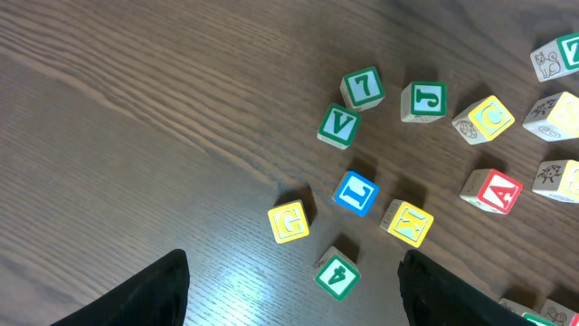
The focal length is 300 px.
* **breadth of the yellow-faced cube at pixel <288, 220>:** 31 mm
